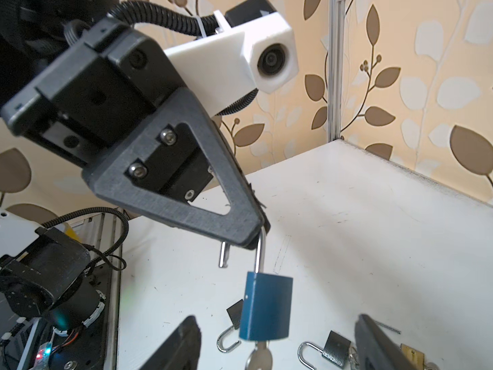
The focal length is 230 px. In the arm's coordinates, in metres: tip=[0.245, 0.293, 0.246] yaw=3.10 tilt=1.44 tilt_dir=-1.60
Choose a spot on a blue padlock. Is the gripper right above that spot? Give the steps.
Blue padlock: pixel (265, 309)
Spot straight below the gripper: (275, 327)
Offset right in the picture ≈ -0.003 m
Offset up in the picture ≈ 0.002 m
Picture right, in the arm's axes = (cos(yaw), sin(yaw)) = (cos(3.10), sin(3.10)) = (-0.999, 0.042)
Picture up, in the arm's axes = (-sin(yaw), cos(yaw)) = (-0.042, -0.999)
Move = offset right × picture right + offset up × picture up = -0.003 × (-0.999, 0.042) + 0.002 × (-0.042, -0.999) = (0.003, -0.002) m
Target = tip + move = (0.245, 0.293) + (0.003, -0.002) = (0.248, 0.291) m
Distance to move = √(0.003² + (-0.002)²) = 0.004 m
Lined up (within 0.02 m)? 0.004 < 0.02, so yes
